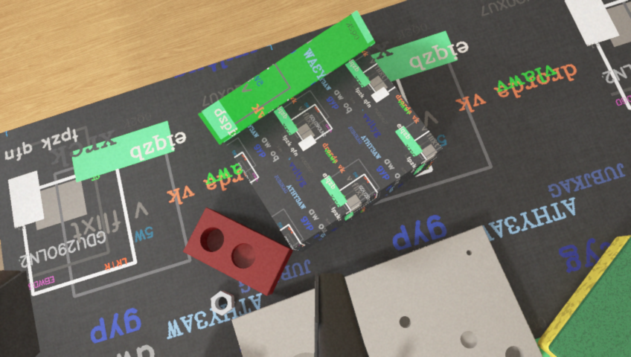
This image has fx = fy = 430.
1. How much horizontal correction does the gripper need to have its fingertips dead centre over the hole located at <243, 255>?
Approximately 4.8cm
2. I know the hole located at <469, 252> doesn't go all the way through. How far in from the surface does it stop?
Approximately 0.4cm
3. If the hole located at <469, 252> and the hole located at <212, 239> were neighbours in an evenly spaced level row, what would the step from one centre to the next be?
Approximately 19.7cm
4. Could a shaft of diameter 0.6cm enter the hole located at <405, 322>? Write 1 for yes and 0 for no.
1
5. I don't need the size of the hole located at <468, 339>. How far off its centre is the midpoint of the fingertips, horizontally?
Approximately 12.9cm
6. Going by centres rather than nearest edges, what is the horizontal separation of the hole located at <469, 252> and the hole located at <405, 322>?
Approximately 7.1cm
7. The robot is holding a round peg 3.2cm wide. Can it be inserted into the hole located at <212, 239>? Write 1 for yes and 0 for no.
0
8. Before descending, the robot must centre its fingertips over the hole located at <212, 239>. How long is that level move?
Approximately 7.7cm
